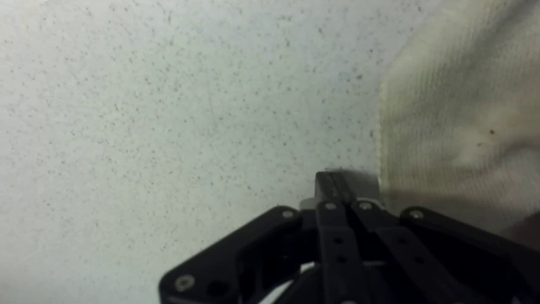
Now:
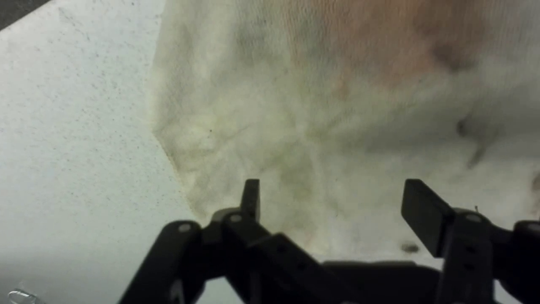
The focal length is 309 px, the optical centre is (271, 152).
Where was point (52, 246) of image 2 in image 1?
out of view
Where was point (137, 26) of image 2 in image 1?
[250, 29]
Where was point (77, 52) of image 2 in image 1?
[146, 39]
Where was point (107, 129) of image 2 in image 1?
[140, 145]
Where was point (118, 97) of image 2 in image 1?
[176, 109]
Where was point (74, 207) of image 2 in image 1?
[42, 227]
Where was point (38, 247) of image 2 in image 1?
out of view
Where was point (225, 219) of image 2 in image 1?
on the gripper
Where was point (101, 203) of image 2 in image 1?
[82, 232]
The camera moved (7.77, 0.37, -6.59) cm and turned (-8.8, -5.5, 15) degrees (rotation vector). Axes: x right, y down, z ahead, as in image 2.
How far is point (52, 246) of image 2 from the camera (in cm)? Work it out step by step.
In image 1: out of view, so can't triangulate
Depth by eye ~ 44.0 cm
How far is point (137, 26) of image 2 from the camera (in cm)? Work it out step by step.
In image 1: (250, 29)
Lens distortion: small
Corrected for the turn = (250, 29) rotated by (8.8, 5.5, -15) degrees = (239, -22)
Parallax in x = 239 - 137 = 102 px
Pixels from centre = 239 - 271 = -32 px
Depth = (focal length * move right - pixels from centre * move ahead) / parallax = (309 * 7.77 - (-32) * (-6.59)) / 102 = (2400.93 - 210.88) / 102 = 2190.05 / 102 = 21.5 cm
